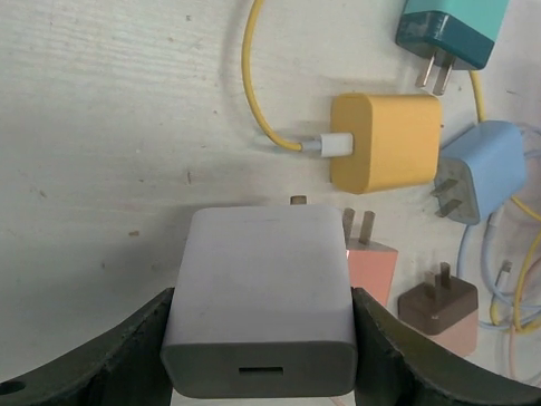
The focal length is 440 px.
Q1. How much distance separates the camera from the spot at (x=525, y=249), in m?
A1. 0.297

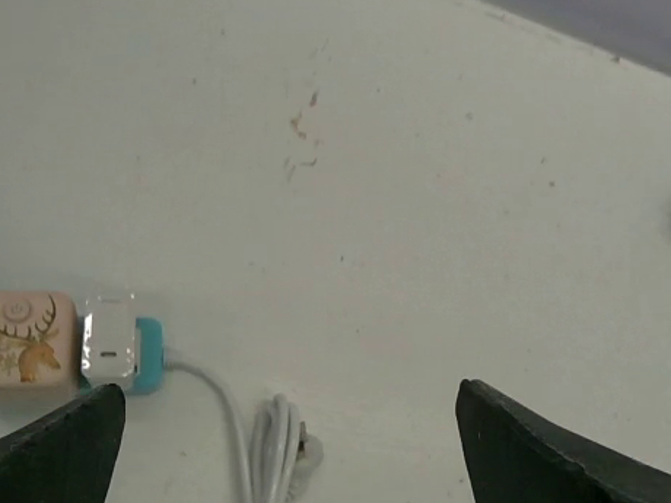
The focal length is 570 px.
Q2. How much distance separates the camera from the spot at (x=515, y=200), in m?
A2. 0.564

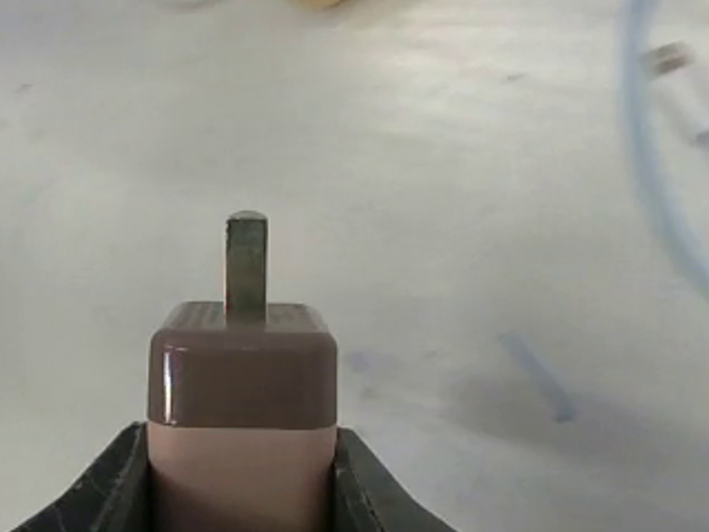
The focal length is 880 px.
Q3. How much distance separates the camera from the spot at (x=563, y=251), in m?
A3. 0.198

